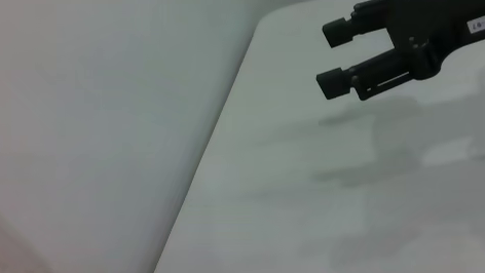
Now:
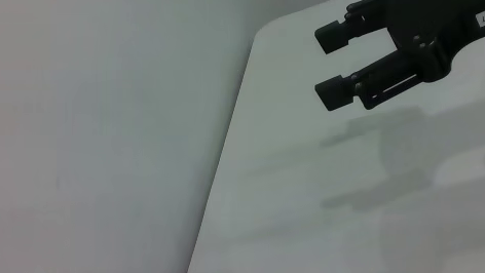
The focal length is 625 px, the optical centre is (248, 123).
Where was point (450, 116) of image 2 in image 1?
[440, 108]
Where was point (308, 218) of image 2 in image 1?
[299, 189]
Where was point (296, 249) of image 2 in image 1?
[285, 216]
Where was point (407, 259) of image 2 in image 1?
[386, 231]
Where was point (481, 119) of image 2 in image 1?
[468, 113]
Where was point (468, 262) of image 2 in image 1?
[441, 237]
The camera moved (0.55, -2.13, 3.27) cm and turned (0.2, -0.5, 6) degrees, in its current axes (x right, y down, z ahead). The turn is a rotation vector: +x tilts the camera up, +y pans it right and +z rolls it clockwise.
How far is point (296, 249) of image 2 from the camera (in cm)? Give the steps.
Match in image 1: (285, 216)
Lens distortion: small
With the camera's turn undone = (285, 216) rotated by (-0.2, 0.5, -6) degrees = (300, 214)
Shift in y = 214 - 249 = -35 px
Pixels from centre = 214 - 123 = 91 px
Depth = (focal length * move down - pixels from centre * move ahead) / shift = (625 * (-2.13) - 91 * 3.27) / (-35) = (-1331.25 - 297.57) / (-35) = -1628.82 / (-35) = 46.5 cm
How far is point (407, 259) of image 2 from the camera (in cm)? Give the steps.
Match in image 1: (386, 231)
Lens distortion: small
With the camera's turn undone = (386, 231) rotated by (-0.2, 0.5, -6) degrees = (402, 218)
Shift in y = 218 - 259 = -41 px
Pixels from centre = 218 - 123 = 95 px
Depth = (focal length * move down - pixels from centre * move ahead) / shift = (625 * (-2.13) - 95 * 3.27) / (-41) = (-1331.25 - 310.65) / (-41) = -1641.9 / (-41) = 40.0 cm
